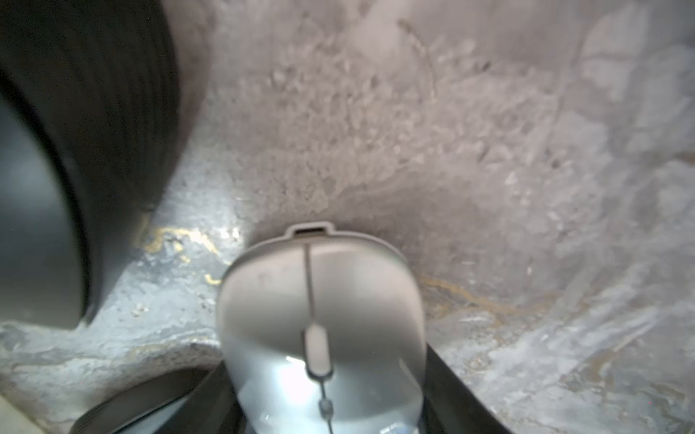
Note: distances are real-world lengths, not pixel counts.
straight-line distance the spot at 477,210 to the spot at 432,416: 55 millimetres.
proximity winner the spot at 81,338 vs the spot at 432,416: The spot at 432,416.
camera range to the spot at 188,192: 63 millimetres.
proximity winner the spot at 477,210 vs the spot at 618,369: The spot at 477,210.
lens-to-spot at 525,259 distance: 73 millimetres.
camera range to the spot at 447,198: 63 millimetres.
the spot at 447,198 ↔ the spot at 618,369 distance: 116 millimetres.
